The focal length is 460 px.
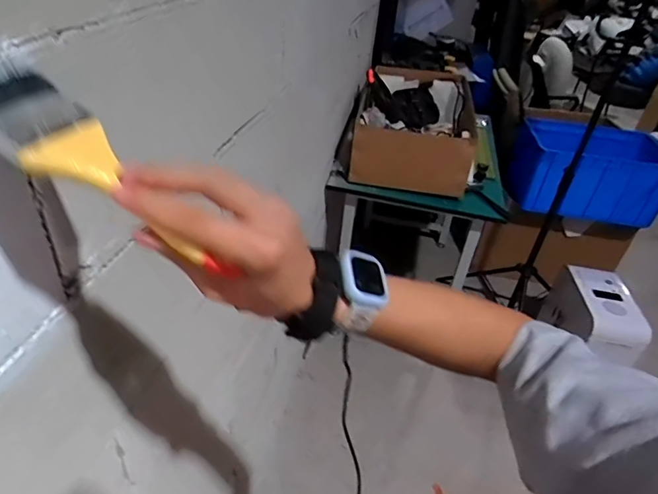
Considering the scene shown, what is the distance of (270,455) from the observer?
4.936 feet

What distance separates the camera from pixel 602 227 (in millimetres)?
1986

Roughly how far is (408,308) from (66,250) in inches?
11.16

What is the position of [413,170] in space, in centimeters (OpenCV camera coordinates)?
(25.9, -23.6, 142.5)

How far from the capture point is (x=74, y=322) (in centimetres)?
41.1

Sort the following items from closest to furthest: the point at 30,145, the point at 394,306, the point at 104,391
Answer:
the point at 30,145 < the point at 394,306 < the point at 104,391

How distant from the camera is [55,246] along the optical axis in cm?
36.8

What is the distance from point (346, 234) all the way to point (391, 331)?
50.43 inches

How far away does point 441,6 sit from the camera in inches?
85.64

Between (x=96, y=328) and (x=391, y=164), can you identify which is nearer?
(x=96, y=328)

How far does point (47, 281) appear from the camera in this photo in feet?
1.219

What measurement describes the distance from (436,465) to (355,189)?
3.241 feet

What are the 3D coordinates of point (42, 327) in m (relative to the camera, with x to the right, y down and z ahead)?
(-0.230, 0.065, 0.373)

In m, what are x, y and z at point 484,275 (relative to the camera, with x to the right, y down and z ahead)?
(0.685, 0.127, 2.043)

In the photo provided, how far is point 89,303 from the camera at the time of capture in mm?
425

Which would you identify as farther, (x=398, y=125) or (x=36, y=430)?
(x=398, y=125)

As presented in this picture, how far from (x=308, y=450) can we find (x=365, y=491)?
0.739ft

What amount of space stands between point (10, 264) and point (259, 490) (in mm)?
1325

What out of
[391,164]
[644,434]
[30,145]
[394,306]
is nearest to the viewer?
[30,145]

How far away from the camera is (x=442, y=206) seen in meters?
1.462

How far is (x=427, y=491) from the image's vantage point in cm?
154.1

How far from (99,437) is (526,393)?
425 millimetres

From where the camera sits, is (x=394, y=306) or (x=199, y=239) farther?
(x=394, y=306)
